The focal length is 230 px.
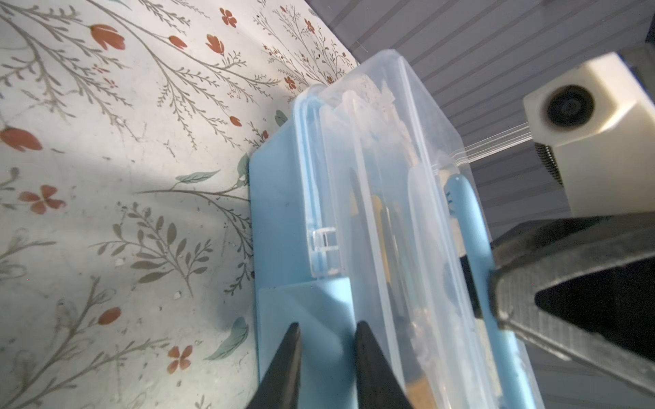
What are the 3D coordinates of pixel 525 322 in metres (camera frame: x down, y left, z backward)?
(0.040, -0.071, -0.082)

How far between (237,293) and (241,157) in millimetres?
95

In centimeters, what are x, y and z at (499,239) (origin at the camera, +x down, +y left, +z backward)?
(1.7, -9.1, -12.2)

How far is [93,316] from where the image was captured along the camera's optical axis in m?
0.103

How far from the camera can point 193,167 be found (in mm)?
152

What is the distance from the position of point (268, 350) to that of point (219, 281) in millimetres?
50

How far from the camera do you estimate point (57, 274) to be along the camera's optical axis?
0.098m

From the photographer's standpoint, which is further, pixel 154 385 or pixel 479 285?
pixel 154 385

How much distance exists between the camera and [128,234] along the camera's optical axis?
0.119m

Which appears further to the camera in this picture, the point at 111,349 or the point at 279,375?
the point at 111,349

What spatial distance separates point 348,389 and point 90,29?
217 mm

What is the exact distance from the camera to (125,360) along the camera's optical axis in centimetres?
10.6

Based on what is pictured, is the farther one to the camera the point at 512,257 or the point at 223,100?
the point at 223,100

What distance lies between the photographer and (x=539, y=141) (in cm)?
13.1

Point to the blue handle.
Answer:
(467, 220)

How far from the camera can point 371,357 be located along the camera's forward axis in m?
0.074

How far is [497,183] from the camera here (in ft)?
2.311

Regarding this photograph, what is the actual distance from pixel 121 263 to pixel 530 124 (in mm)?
231
